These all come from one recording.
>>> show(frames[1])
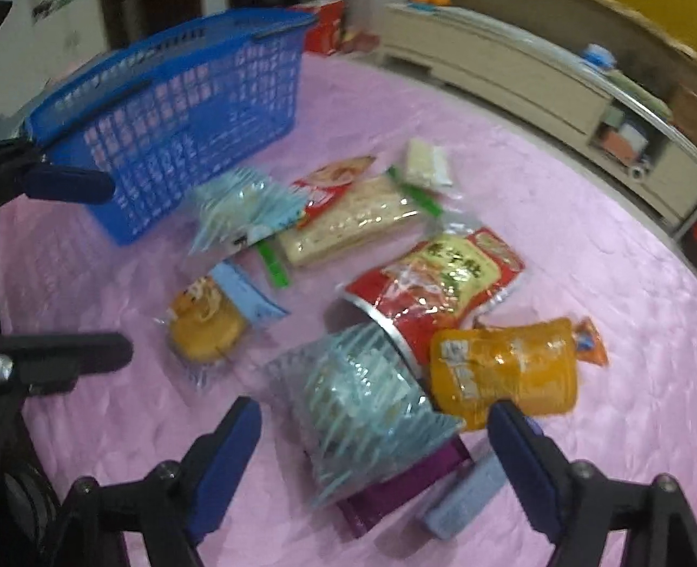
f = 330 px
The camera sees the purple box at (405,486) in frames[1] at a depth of 6 in.
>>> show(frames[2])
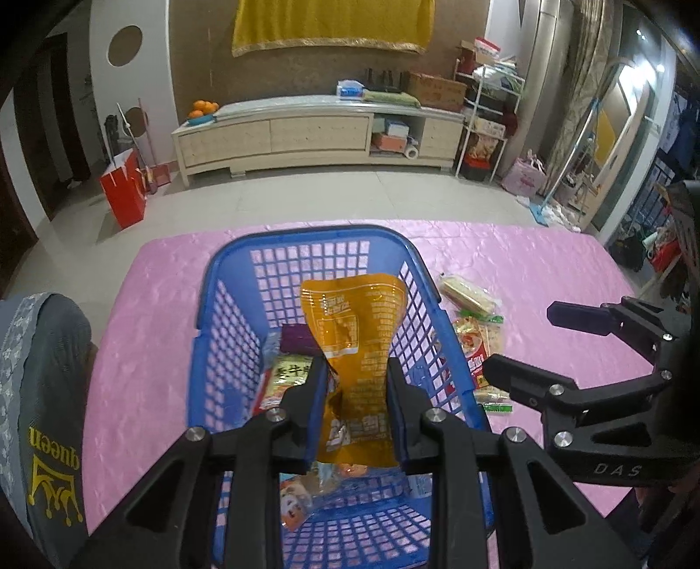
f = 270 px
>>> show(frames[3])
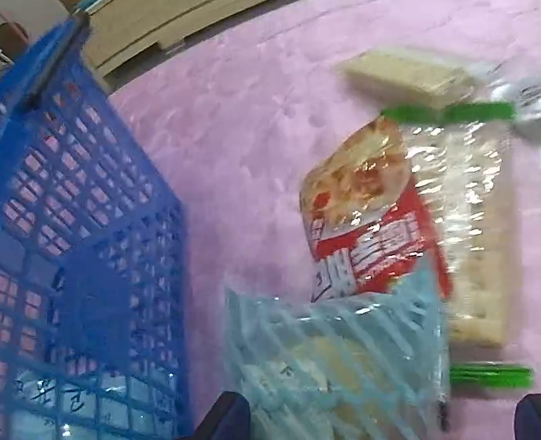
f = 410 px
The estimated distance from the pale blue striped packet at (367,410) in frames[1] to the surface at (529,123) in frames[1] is 62 in.
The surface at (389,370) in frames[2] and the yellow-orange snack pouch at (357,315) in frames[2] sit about 1 in from each other.
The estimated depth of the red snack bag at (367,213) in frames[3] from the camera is 6 in.
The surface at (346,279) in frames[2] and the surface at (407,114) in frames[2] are 59 in apart.
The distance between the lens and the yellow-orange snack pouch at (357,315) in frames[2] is 5 in.
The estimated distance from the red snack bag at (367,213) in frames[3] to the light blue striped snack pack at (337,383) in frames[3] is 3 in.
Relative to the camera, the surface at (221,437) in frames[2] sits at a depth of 3 in.
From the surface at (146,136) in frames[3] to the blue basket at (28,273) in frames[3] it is 9 in.
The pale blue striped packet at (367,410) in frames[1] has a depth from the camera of 5 in.
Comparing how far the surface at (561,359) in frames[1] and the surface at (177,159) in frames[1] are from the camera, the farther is the surface at (177,159) in frames[1].
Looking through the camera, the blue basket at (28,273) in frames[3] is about 3 in away.
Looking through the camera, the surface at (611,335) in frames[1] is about 8 in away.
